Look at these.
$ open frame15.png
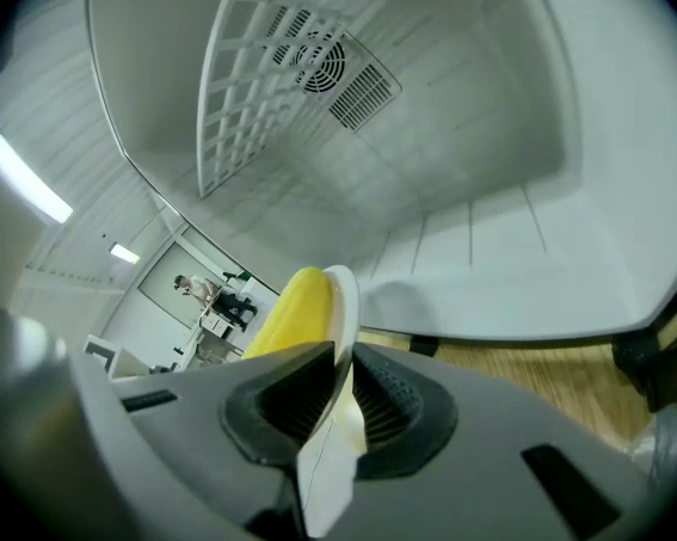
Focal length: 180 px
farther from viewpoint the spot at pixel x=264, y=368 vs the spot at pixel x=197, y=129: the spot at pixel x=197, y=129
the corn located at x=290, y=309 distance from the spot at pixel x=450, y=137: 26 cm
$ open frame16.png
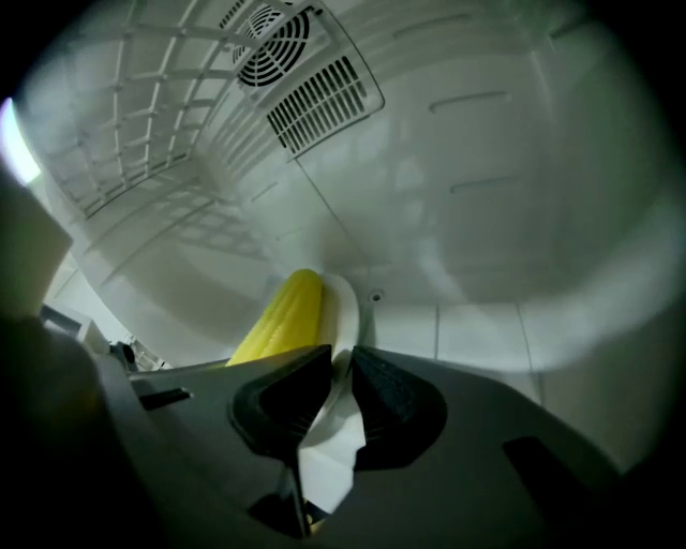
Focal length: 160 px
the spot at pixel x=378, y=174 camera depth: 12 cm
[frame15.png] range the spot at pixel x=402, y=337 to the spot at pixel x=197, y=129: 28 cm
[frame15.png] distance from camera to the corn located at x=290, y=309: 14 cm
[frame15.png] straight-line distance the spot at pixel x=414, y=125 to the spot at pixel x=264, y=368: 28 cm
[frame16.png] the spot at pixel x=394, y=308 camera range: 14 cm
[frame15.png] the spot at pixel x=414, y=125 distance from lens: 18 cm
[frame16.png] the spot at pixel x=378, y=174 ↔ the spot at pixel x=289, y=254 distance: 16 cm
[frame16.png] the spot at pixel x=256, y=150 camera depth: 14 cm
